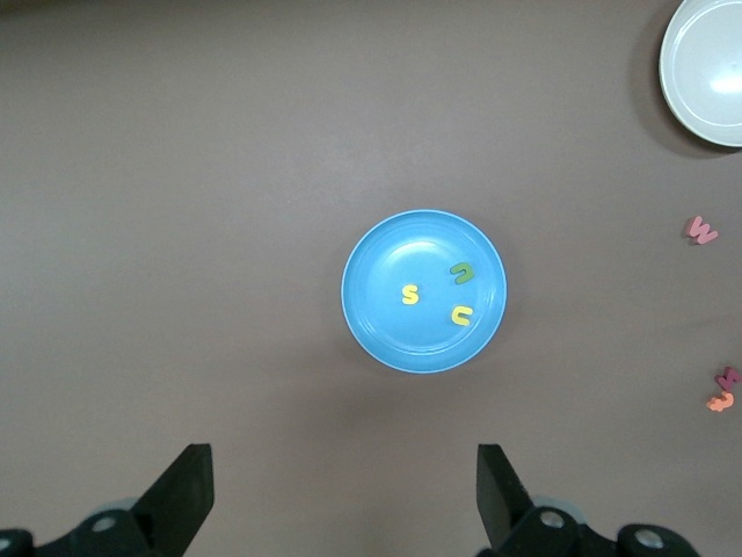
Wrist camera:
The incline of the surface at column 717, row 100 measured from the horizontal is 1°.
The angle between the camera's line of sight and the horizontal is 85°.
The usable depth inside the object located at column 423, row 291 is 17 mm.
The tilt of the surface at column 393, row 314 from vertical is 89°.
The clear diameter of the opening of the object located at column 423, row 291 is 185 mm.
